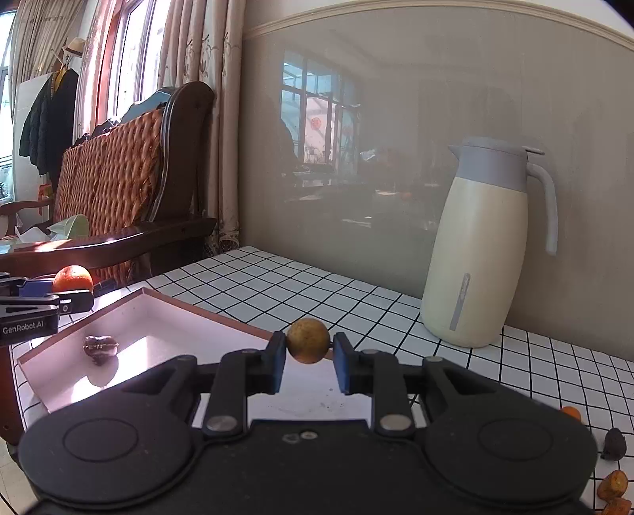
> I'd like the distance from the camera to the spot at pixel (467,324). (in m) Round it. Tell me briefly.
About 0.34 m from the camera.
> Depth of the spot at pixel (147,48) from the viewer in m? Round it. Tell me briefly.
Maybe 1.03 m.
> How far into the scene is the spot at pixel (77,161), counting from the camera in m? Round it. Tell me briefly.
Somewhere near 1.09 m.
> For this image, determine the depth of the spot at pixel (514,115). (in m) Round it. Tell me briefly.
Estimated at 0.34 m.
